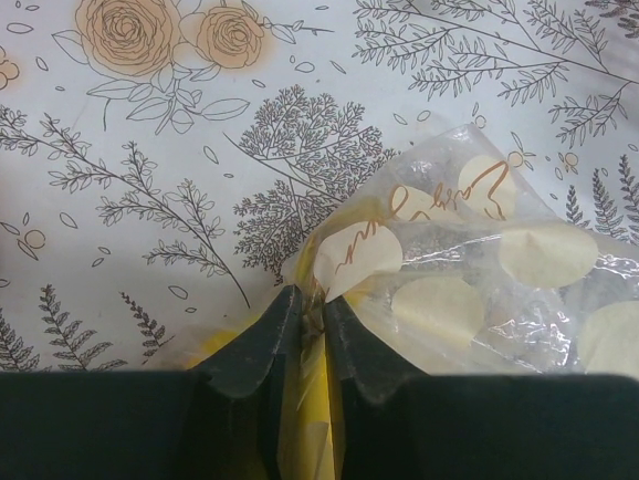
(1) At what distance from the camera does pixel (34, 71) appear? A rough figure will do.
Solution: about 17 cm
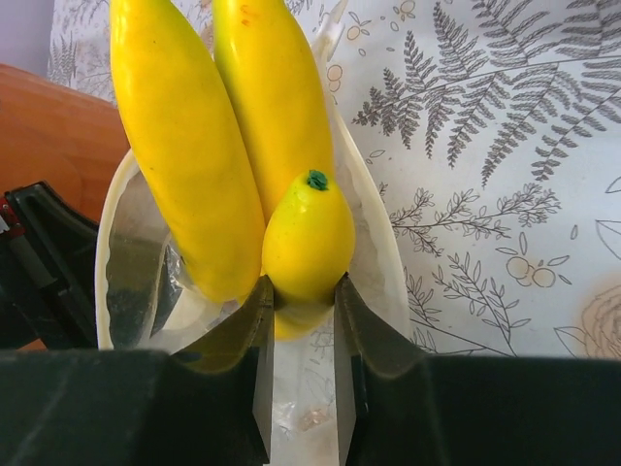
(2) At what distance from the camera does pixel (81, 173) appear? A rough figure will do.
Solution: about 31 cm
